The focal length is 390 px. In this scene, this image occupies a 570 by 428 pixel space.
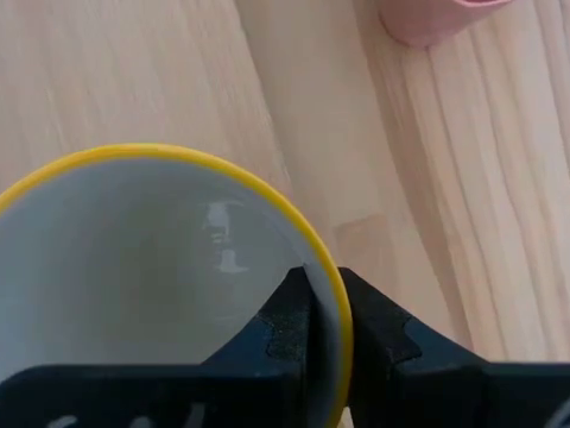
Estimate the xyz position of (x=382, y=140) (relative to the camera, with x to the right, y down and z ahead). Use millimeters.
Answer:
(82, -61, 321)

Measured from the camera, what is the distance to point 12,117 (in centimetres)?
17.4

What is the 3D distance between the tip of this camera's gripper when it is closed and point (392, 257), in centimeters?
23.8

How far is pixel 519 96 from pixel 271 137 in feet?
0.843

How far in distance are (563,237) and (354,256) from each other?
18.5 cm

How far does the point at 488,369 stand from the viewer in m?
0.037

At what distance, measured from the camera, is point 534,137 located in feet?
1.062

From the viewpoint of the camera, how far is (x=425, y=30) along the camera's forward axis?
0.901 ft

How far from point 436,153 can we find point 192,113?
0.225 m

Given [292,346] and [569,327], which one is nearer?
[292,346]

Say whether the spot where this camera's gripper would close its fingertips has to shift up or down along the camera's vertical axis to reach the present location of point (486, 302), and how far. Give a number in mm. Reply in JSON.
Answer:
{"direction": "down", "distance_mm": 59}

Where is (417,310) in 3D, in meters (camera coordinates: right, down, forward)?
(0.117, 0.085, 0.337)

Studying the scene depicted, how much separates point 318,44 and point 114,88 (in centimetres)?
19.1

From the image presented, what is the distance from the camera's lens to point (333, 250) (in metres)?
0.329

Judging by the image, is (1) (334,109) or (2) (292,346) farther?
(1) (334,109)

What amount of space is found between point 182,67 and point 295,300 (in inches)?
5.23

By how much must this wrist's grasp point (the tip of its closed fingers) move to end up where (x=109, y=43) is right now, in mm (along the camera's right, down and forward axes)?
(-89, -96, 63)

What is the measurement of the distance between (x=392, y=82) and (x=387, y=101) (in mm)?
16

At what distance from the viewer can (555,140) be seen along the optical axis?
32.5cm

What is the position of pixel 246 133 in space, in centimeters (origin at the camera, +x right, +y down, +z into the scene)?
(-1.8, -3.6, 17.5)

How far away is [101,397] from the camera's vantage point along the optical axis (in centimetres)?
3.5

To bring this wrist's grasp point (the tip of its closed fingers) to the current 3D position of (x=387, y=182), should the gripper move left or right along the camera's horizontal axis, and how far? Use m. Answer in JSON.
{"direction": "right", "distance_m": 0.076}

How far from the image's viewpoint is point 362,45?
31.3 cm

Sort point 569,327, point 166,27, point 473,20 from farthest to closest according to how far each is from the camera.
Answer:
point 569,327 > point 473,20 > point 166,27

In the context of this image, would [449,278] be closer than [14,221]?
No

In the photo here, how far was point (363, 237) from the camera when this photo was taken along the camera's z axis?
329 mm

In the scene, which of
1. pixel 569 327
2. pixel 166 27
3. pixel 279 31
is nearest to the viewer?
pixel 166 27
